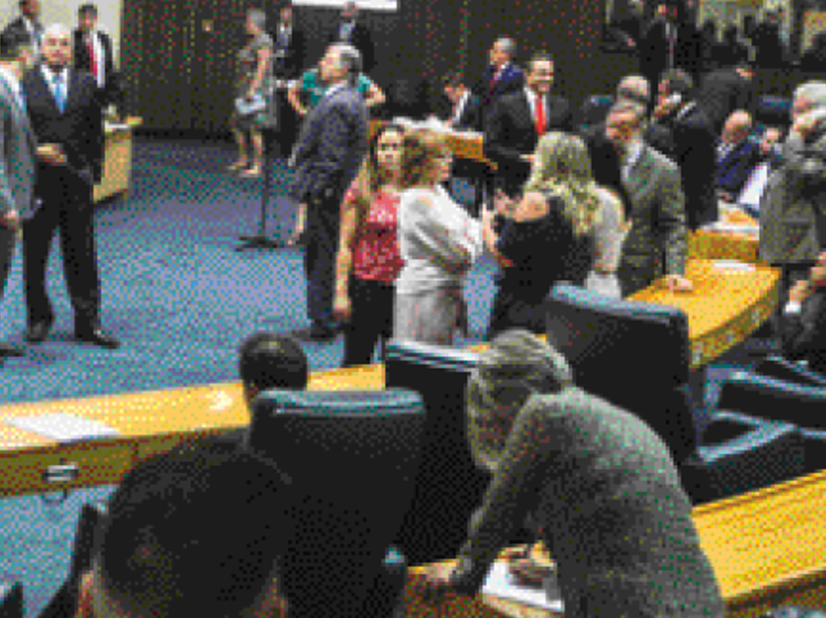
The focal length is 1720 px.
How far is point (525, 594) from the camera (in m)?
4.02
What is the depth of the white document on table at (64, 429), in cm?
503.1
